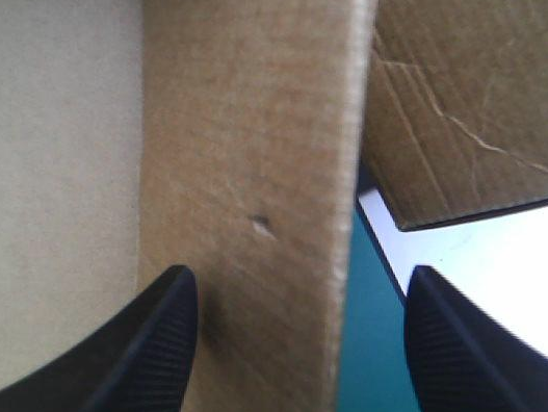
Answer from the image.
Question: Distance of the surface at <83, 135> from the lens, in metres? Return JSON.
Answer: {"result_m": 0.19}

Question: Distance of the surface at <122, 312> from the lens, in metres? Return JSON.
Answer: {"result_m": 0.10}

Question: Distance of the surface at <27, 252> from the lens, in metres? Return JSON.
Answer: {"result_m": 0.20}

